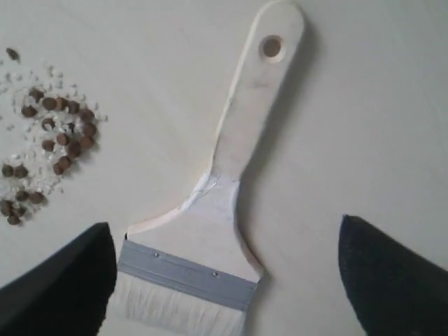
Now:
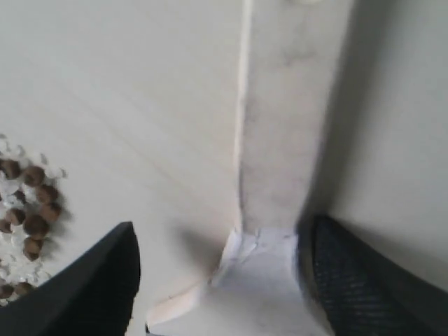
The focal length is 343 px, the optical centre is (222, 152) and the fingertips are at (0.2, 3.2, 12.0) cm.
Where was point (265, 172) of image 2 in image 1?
[231, 140]
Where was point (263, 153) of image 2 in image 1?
[233, 129]
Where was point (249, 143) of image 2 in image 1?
[227, 122]
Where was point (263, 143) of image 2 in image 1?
[235, 122]
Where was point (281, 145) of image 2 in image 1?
[243, 126]
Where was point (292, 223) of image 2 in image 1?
[238, 174]
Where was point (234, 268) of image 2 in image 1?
[199, 196]
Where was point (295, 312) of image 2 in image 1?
[226, 232]
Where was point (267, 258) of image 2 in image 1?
[219, 193]
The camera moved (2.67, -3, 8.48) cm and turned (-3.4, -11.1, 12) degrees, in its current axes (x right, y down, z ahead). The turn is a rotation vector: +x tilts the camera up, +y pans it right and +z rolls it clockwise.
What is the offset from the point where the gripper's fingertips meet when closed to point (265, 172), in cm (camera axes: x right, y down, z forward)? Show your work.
Match in image 1: (231, 140)
Lens distortion: small
Corrected for the turn = (231, 140) rotated by (3.4, 11.1, -12) degrees = (293, 110)
Parallax in y = 110 - 172 = -62 px
Pixels from centre = 110 - 152 = -42 px
Depth = (focal length × move down - pixels from centre × move ahead) / parallax = (343 × (-3) - (-42) × 8.48) / (-62) = (-1029 - (-356.16)) / (-62) = -672.84 / (-62) = 10.9 cm
Right of the camera = (x - centre x) × depth / focal length = (265 - 222) × 10.9 / 343 = 1.4 cm
Down from the camera = (y - centre y) × depth / focal length = (172 - 152) × 10.9 / 343 = 0.6 cm
Offset = (right, down, depth) - fingertips = (1.4, 0.6, 10.9) - (0.2, 3.2, 12.0) = (1.2, -2.6, -1.1) cm
If I closed now, would that point be between the fingertips? no
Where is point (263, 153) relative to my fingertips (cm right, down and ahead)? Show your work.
Match in image 1: (233, 129)
Lens distortion: small
Corrected for the turn = (233, 129) rotated by (3.4, 11.1, -12) degrees = (293, 99)
Parallax in y = 99 - 153 = -54 px
Pixels from centre = 99 - 152 = -53 px
Depth = (focal length × move down - pixels from centre × move ahead) / parallax = (343 × (-3) - (-53) × 8.48) / (-54) = (-1029 - (-449.44)) / (-54) = -579.56 / (-54) = 10.7 cm
Right of the camera = (x - centre x) × depth / focal length = (263 - 222) × 10.7 / 343 = 1.3 cm
Down from the camera = (y - centre y) × depth / focal length = (153 - 152) × 10.7 / 343 = 0.0 cm
Offset = (right, down, depth) - fingertips = (1.3, 0.0, 10.7) - (0.2, 3.2, 12.0) = (1.1, -3.2, -1.3) cm
If I closed now, would that point be between the fingertips? no
